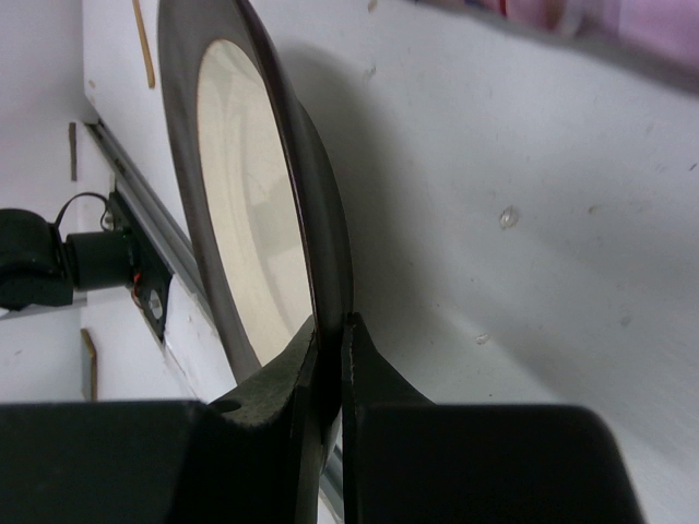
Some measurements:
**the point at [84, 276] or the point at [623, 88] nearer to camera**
the point at [623, 88]

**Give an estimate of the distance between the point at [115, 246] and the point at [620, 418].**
18.1 inches

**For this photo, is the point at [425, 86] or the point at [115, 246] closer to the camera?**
The nearer one is the point at [425, 86].

